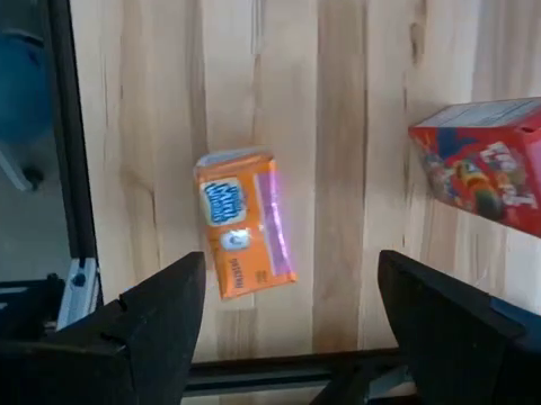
jaw tips to the orange cereal box at (236, 176) forward along the approach axis: 7.7 centimeters
required gripper move to reach the red box at (511, 155): 13.1 centimeters right, 0.9 centimeters up, 10.7 centimeters forward
in-plane offset from the gripper axis to the orange cereal box at (236, 176): 2.3 centimeters left, 0.5 centimeters up
